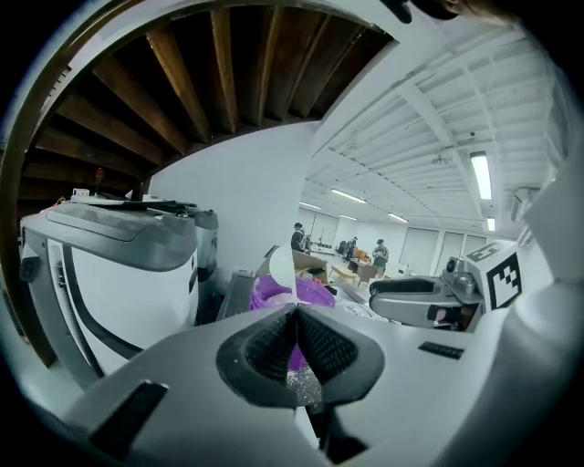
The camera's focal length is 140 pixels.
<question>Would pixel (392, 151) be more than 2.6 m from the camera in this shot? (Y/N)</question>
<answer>N</answer>
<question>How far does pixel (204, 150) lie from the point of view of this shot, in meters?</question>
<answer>1.15</answer>
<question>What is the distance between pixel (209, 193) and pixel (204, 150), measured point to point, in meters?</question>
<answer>0.46</answer>
